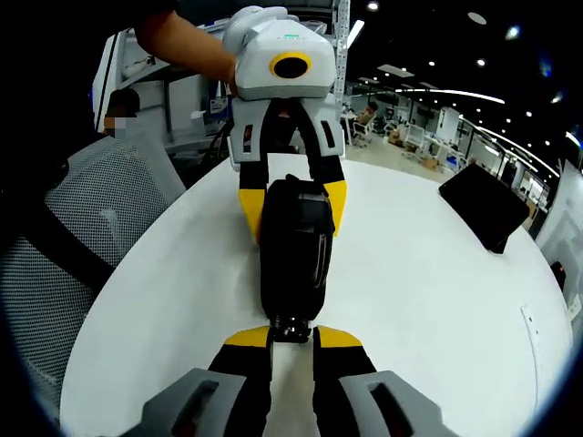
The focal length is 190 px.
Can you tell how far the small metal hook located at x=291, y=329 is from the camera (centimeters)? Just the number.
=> 12.1
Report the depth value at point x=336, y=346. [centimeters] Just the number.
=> 7.8
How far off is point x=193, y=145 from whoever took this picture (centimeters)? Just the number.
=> 96.4
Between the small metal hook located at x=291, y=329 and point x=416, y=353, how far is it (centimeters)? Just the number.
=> 11.0
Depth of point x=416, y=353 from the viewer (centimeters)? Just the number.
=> 11.3
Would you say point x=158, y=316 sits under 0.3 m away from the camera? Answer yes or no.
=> yes
